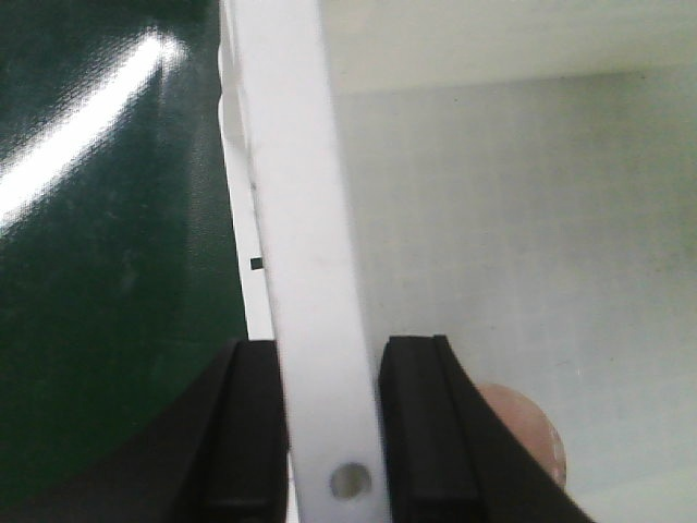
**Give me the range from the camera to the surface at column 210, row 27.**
Around 39.2 cm.

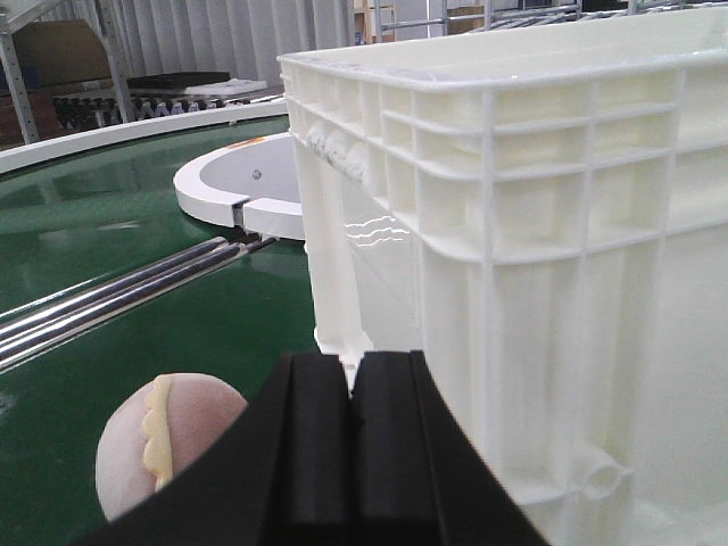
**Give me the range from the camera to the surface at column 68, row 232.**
Around 79.5 cm.

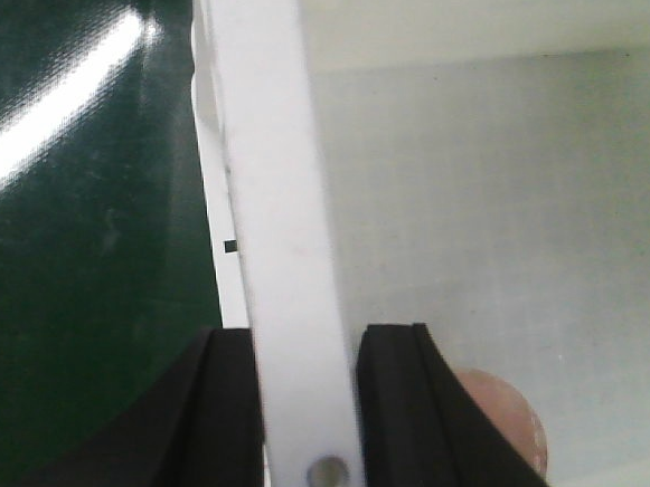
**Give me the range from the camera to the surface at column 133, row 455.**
Around 7.1 cm.

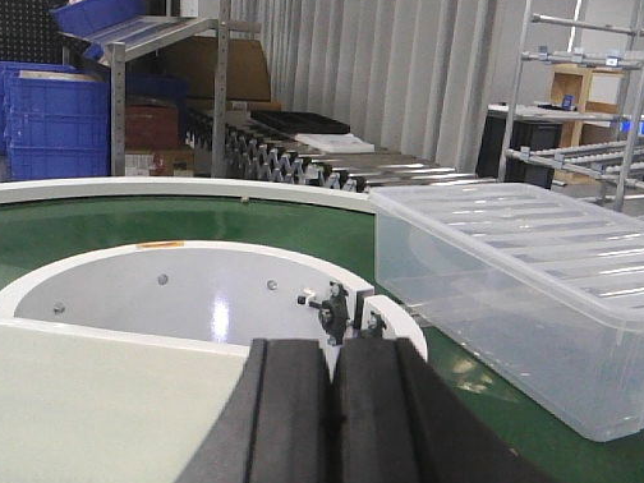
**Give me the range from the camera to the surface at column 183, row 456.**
Around 43.9 cm.

